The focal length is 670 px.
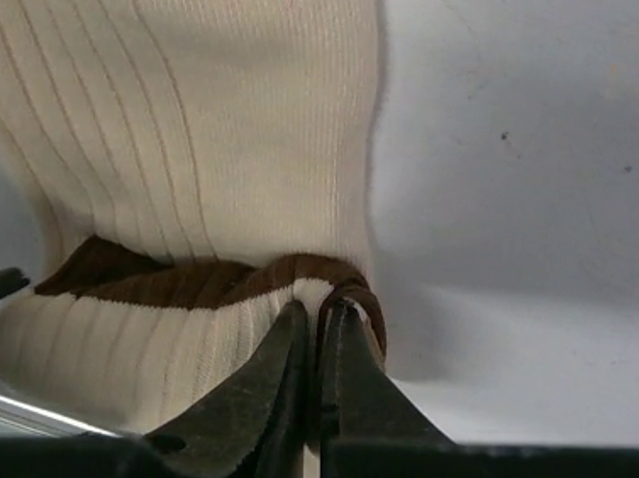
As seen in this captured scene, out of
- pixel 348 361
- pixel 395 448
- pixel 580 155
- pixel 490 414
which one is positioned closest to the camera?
pixel 395 448

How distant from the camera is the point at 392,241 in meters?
0.153

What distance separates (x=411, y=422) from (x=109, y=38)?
8.6 cm

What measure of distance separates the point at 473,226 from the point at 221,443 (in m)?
0.087

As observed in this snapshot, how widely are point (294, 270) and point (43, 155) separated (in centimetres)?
6.0

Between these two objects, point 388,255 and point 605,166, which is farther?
point 388,255

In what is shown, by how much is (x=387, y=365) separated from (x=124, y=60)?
106 mm

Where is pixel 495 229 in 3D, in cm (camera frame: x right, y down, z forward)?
(3.9, -0.2, 14.4)

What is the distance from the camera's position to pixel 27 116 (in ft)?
0.457

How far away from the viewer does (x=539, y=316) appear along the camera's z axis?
0.159m

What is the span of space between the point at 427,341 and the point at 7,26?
120mm

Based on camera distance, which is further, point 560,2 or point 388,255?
point 388,255

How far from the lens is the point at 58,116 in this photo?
5.38 inches

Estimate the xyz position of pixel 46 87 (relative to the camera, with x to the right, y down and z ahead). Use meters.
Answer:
(-0.053, -0.030, 0.132)

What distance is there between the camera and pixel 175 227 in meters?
0.151

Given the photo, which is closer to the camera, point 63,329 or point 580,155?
point 580,155

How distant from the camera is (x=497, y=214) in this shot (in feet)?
0.462

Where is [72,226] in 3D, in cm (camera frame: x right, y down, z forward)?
(-5.9, -0.3, 16.0)

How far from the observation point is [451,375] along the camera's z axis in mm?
182

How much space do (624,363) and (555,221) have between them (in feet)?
0.166

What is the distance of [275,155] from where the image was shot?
13.4cm

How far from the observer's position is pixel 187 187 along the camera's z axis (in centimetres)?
14.3

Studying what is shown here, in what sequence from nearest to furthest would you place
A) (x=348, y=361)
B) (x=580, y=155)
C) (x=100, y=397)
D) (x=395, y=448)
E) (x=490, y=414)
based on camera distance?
(x=395, y=448) < (x=348, y=361) < (x=580, y=155) < (x=100, y=397) < (x=490, y=414)
